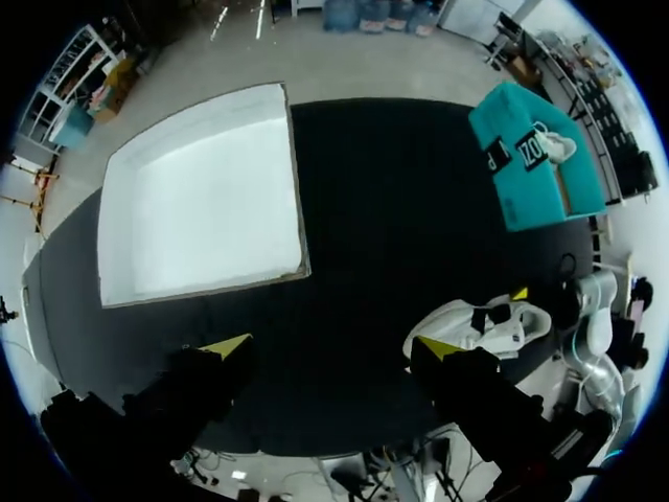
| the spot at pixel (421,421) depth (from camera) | 33.0 cm |
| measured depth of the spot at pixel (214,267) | 32.2 cm |
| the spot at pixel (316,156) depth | 34.1 cm |
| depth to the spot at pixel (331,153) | 34.3 cm |
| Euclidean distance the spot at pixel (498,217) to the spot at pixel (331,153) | 35.2 cm |
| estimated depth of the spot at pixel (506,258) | 35.5 cm |
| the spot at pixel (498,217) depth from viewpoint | 35.7 cm |
